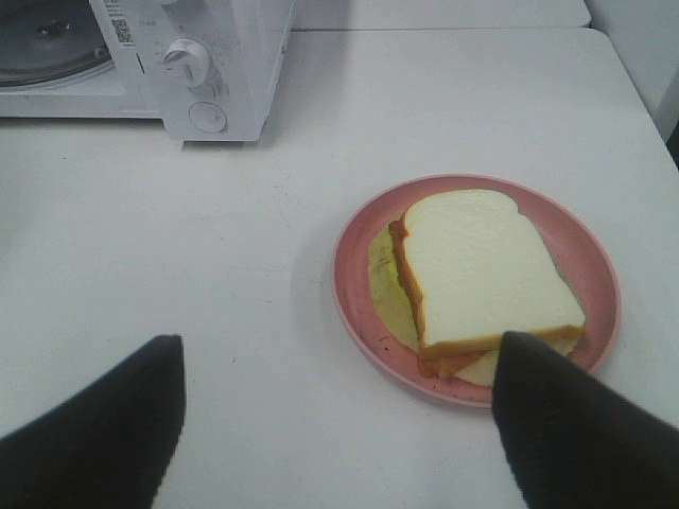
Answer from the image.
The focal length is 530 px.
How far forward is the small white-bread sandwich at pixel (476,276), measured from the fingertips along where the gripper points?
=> 23.3cm
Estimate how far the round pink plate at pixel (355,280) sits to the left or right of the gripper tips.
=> right by 1.9cm
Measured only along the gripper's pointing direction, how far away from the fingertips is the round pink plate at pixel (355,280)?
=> 27.8cm
